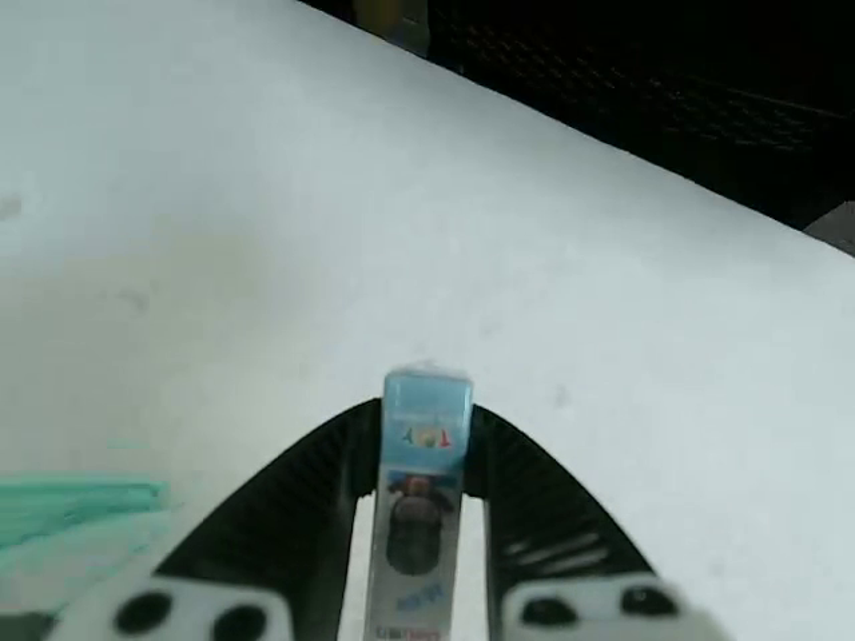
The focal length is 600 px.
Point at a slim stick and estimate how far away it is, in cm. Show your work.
Location: (424, 399)
Edge pixels: (376, 503), (460, 510)
Apparent size = sqrt((460 - 376)^2 + (510 - 503)^2) = 84 px
Actual size ≈ 1.8 cm
Distance from the camera = focal length * actual size / apparent size = 600 * 1.8 / 84 = 12.9 cm
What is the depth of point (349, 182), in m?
0.340
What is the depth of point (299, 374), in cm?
30.6
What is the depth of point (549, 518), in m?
0.097
